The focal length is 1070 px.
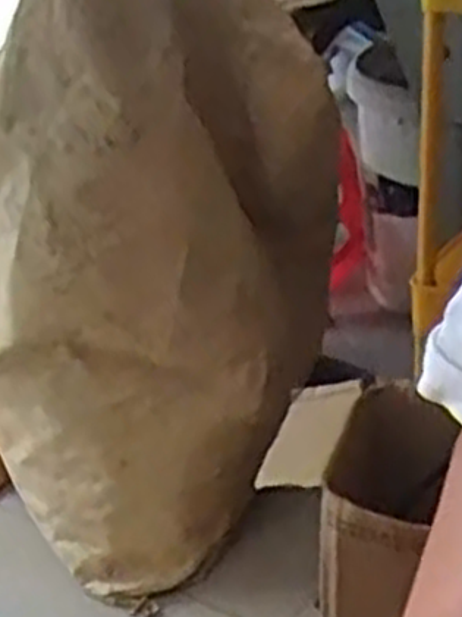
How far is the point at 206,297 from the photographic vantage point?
107.4 cm

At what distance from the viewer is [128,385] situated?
3.484 feet

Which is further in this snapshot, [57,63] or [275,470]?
[57,63]

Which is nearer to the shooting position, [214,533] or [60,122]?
[60,122]

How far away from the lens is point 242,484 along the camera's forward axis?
3.597ft

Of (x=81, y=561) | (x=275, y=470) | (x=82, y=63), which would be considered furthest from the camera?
(x=81, y=561)

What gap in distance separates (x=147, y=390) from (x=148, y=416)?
0.089 feet

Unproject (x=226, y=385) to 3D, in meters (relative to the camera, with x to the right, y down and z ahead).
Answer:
(-0.005, 0.079, 1.095)

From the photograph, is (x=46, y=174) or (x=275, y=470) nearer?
(x=275, y=470)

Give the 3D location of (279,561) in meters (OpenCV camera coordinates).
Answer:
(0.049, 0.257, 1.075)

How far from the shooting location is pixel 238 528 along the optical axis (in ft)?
3.579

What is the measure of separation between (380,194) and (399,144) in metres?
0.074

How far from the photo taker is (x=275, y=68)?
997 mm

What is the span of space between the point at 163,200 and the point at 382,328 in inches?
18.05

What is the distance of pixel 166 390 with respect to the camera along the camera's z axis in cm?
107.5

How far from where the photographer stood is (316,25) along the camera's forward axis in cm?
120.2

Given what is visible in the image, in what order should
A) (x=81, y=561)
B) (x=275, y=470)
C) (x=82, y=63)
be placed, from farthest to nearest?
1. (x=81, y=561)
2. (x=82, y=63)
3. (x=275, y=470)

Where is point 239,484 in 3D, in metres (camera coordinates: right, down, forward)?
(0.009, 0.181, 1.096)

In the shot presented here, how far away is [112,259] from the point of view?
1.021m

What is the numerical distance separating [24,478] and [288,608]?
309 mm

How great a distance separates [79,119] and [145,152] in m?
0.074

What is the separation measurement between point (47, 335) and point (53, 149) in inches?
7.25

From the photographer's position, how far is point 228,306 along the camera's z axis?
1.084m
